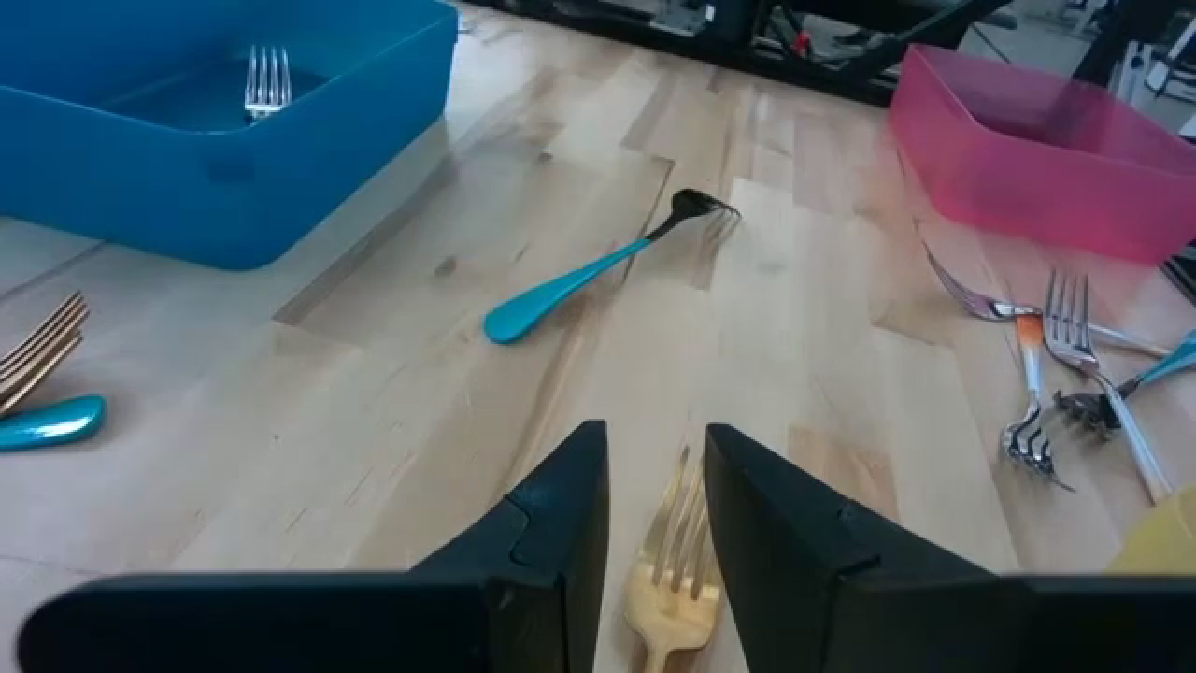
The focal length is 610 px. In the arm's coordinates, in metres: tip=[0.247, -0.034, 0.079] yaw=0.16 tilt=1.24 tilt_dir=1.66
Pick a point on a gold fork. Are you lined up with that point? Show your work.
Gold fork: at (675, 572)
Where the gripper would land if it went straight down: (575, 665)
Gap right in the picture ≈ 0.031 m
Gap up in the picture ≈ 0.029 m
Picture right, in the arm's axes = (cos(yaw), sin(yaw)) = (cos(0.16), sin(0.16)) = (0.987, 0.159)
Picture up, in the arm's axes = (-sin(yaw), cos(yaw)) = (-0.159, 0.987)
Move = gap right × picture right + gap up × picture up = 0.031 × (0.987, 0.159) + 0.029 × (-0.159, 0.987) = (0.026, 0.034) m
Goal = tip + move = (0.247, -0.034) + (0.026, 0.034) = (0.273, 0.000) m
Distance to move = √(0.026² + 0.034²) = 0.043 m
Lined up (within 0.02 m)? 0.043 ≥ 0.02, so no
